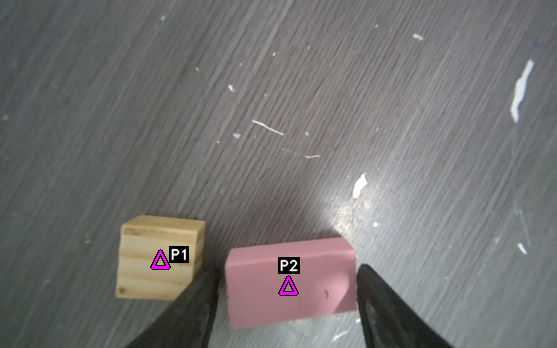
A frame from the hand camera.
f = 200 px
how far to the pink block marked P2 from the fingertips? roughly 9 millimetres
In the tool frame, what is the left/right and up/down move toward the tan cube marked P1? left by 51 millimetres / up by 20 millimetres
